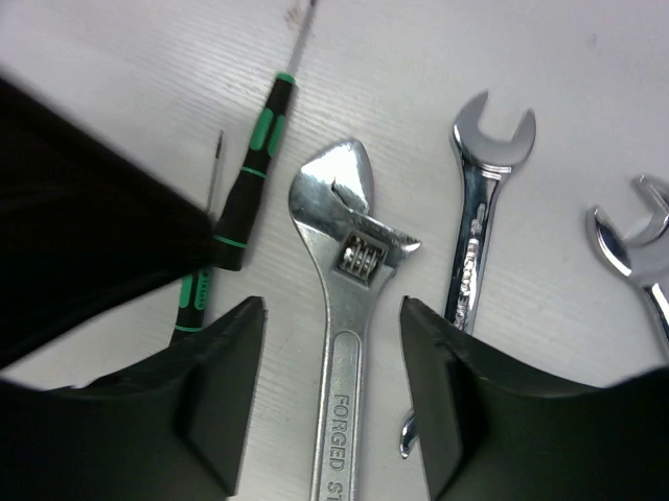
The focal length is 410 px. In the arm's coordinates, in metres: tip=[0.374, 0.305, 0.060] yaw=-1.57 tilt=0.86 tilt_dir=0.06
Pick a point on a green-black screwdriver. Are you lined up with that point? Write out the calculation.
Green-black screwdriver: pixel (233, 229)
Going straight down, the gripper lands at: (340, 291)
Gap right in the picture ≈ -0.049 m
Gap up in the picture ≈ 0.030 m
Picture right, in the arm's axes = (cos(yaw), sin(yaw)) = (cos(-1.57), sin(-1.57)) = (0.001, -1.000)
Picture up, in the arm's axes = (-sin(yaw), cos(yaw)) = (1.000, 0.001)
Move = gap right × picture right + gap up × picture up = -0.049 × (0.001, -1.000) + 0.030 × (1.000, 0.001) = (0.030, 0.049) m
New position = tip + move = (0.374, 0.305) + (0.030, 0.049) = (0.404, 0.354) m
Length of the move = √(0.030² + 0.049²) = 0.057 m
Lined up (within 0.02 m)? 0.057 ≥ 0.02, so no
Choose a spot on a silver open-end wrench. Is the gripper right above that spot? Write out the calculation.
Silver open-end wrench: pixel (640, 256)
Going straight down, the gripper lands at: (340, 291)
Gap right in the picture ≈ 0.137 m
Gap up in the picture ≈ 0.016 m
Picture right, in the arm's axes = (cos(yaw), sin(yaw)) = (cos(-1.57), sin(-1.57)) = (0.001, -1.000)
Picture up, in the arm's axes = (-sin(yaw), cos(yaw)) = (1.000, 0.001)
Move = gap right × picture right + gap up × picture up = 0.137 × (0.001, -1.000) + 0.016 × (1.000, 0.001) = (0.016, -0.137) m
New position = tip + move = (0.374, 0.305) + (0.016, -0.137) = (0.390, 0.168) m
Length of the move = √(0.016² + (-0.137)²) = 0.138 m
Lined up (within 0.02 m)? 0.138 ≥ 0.02, so no
